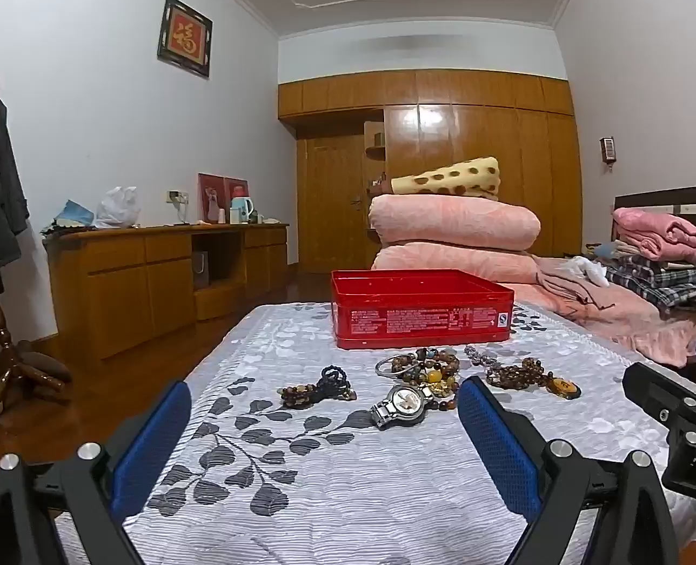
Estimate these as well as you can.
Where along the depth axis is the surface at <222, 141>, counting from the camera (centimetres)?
Roughly 268.9 centimetres from the viewpoint.
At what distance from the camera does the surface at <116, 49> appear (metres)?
Somewhere near 1.377 metres.
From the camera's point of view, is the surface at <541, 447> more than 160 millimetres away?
No
